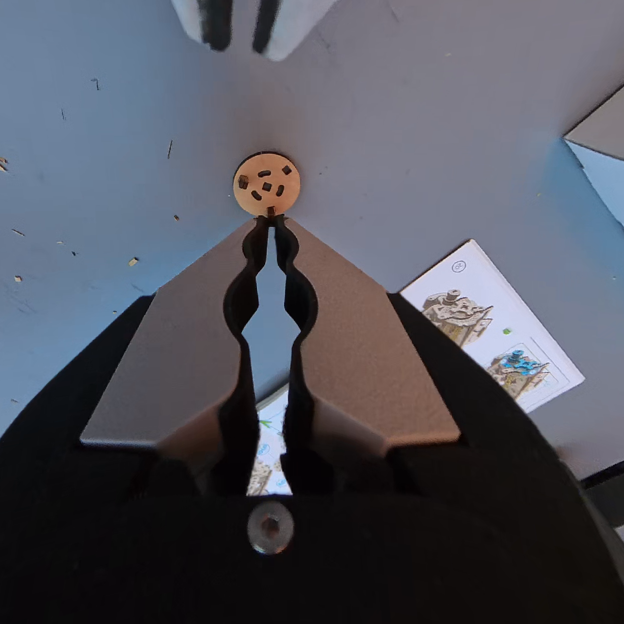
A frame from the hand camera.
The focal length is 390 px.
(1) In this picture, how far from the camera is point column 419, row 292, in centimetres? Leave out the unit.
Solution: 19.5
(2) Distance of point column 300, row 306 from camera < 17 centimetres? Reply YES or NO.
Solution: YES
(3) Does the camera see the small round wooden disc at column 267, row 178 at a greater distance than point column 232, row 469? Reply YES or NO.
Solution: NO
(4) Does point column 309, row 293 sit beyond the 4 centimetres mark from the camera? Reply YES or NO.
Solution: YES
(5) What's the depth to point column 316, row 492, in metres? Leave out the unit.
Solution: 0.252
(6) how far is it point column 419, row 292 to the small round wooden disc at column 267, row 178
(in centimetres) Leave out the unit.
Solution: 9.5
